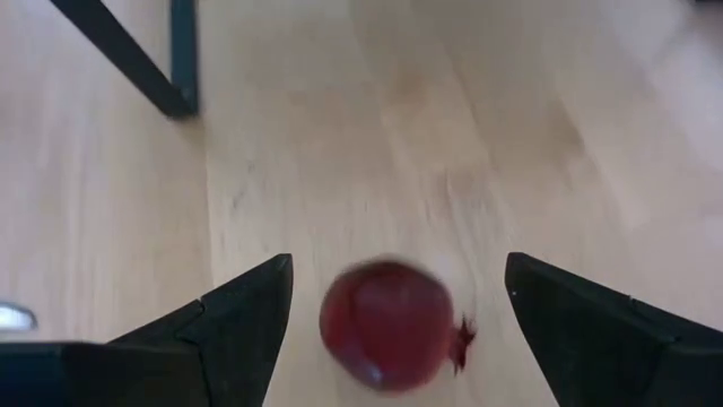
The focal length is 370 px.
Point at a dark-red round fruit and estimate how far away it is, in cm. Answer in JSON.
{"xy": [388, 326], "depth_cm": 11.6}
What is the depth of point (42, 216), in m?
0.183
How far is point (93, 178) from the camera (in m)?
0.190
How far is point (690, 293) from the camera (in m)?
0.151
